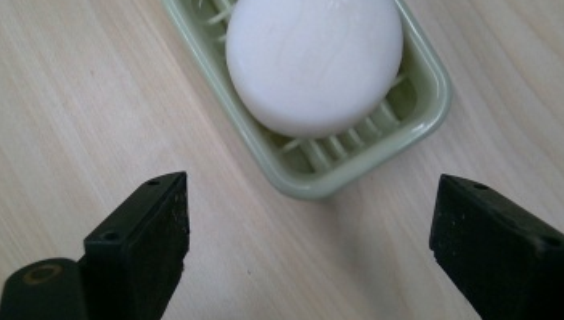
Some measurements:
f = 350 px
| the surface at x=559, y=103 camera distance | 7 inches |
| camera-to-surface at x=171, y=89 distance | 7 inches |
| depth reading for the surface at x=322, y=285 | 7 inches |
